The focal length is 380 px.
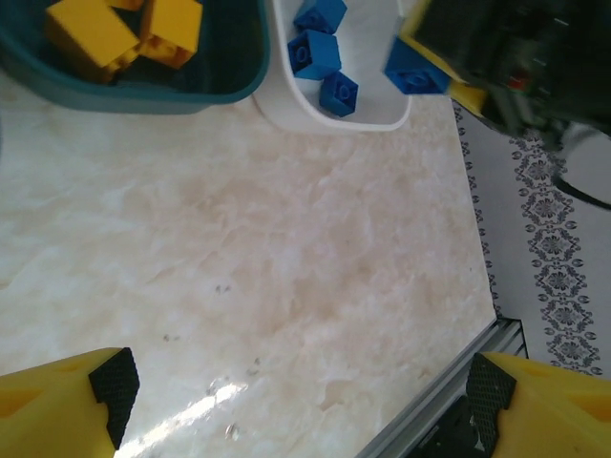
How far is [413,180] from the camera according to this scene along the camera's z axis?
0.479 metres

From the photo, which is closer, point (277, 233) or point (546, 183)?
point (277, 233)

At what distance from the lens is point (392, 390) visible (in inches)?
16.65

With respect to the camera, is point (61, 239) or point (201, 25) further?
point (201, 25)

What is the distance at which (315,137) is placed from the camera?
377 mm

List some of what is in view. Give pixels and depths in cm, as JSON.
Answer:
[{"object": "yellow-filled teal tub", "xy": [234, 72], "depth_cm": 28.8}]

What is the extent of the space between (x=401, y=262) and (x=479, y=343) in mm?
232

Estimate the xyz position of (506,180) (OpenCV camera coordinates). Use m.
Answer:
(0.337, -0.084, 0.607)

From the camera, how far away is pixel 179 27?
25.7 cm

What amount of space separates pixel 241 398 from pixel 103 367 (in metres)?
0.248

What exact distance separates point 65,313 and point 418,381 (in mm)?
389

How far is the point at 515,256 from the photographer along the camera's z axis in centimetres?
62.7

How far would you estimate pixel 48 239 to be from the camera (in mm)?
229

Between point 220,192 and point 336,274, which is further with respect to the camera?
point 336,274

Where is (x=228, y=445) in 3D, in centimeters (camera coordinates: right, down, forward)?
(-5.6, 16.8, 29.3)

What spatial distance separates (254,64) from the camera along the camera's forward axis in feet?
0.874

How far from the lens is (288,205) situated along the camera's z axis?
349mm

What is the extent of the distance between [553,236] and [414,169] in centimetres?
27.7
